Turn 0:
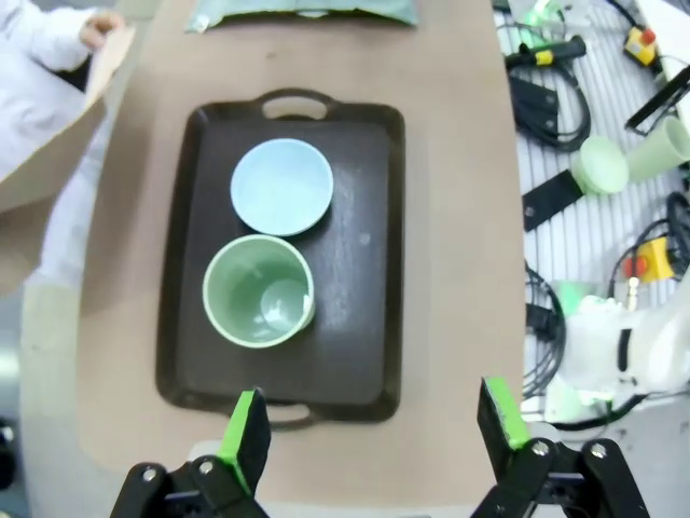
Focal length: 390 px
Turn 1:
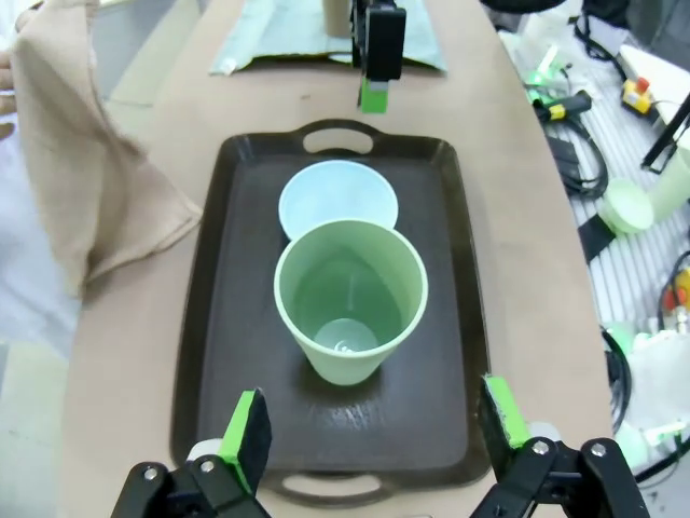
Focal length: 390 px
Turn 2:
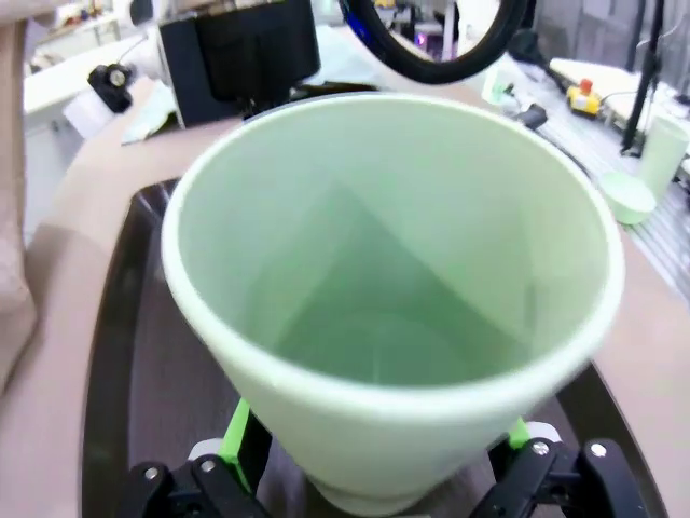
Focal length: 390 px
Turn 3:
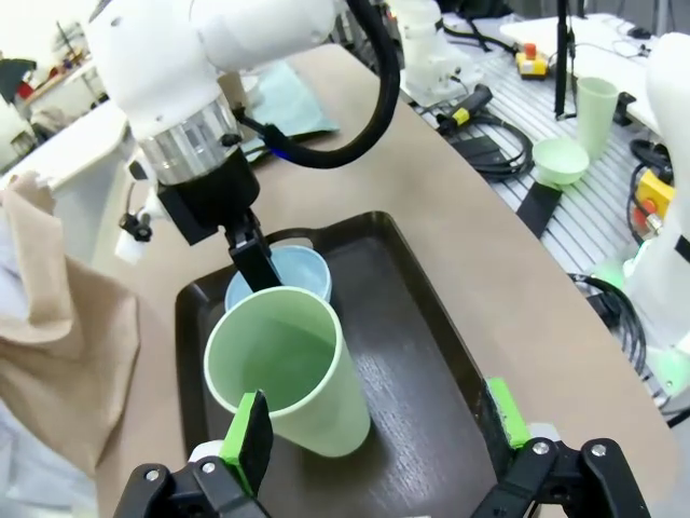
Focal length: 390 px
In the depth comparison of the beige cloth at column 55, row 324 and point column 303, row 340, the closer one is point column 303, row 340.
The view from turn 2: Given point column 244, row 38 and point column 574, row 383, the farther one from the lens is point column 574, row 383.
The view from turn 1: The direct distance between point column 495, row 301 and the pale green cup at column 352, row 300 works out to 165 mm.
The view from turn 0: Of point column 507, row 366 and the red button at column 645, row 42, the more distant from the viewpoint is the red button at column 645, row 42.
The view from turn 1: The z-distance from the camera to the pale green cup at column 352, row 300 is 331 mm.
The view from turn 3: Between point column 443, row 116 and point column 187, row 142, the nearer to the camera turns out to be point column 187, row 142.
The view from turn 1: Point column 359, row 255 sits 266 mm from the camera.
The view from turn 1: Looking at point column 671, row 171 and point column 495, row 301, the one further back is point column 671, row 171.
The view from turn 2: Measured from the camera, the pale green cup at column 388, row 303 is 143 mm away.
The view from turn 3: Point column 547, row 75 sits 926 mm from the camera.
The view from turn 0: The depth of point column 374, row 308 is 452 mm.
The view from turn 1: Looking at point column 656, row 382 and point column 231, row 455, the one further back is point column 656, row 382.
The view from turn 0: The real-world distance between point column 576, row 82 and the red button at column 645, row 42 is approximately 301 mm.
